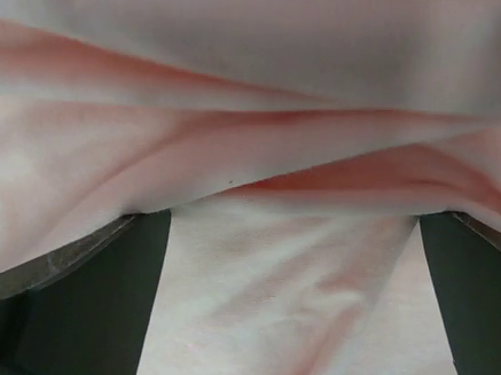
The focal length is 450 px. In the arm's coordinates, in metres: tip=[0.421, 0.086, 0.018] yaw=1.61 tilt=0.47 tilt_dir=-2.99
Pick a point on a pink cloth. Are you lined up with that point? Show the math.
Pink cloth: pixel (382, 46)
Spot straight below the gripper: (293, 210)
Gap right in the image ≈ 0.024 m
Gap up in the image ≈ 0.056 m
Image right, in the arm's axes = (cos(yaw), sin(yaw)) = (cos(1.61), sin(1.61)) = (-0.039, 0.999)
Image up, in the arm's axes = (-sin(yaw), cos(yaw)) = (-0.999, -0.039)
Move = gap right × image right + gap up × image up = 0.024 × (-0.039, 0.999) + 0.056 × (-0.999, -0.039) = (-0.057, 0.022) m
Goal = tip + move = (0.421, 0.086) + (-0.057, 0.022) = (0.364, 0.108) m
Length of the move = √((-0.057)² + 0.022²) = 0.061 m
Lined up (within 0.02 m)? 0.061 ≥ 0.02, so no
